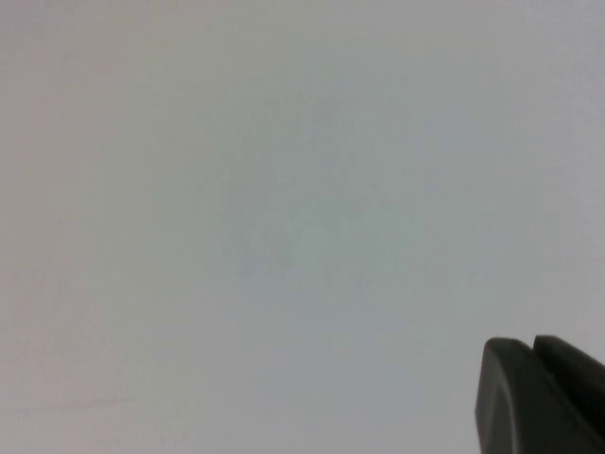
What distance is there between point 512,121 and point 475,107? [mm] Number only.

36

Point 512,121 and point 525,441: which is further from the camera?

point 512,121

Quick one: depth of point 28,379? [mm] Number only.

525

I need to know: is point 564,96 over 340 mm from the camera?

yes

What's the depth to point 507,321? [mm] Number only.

520

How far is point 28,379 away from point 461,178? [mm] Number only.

429

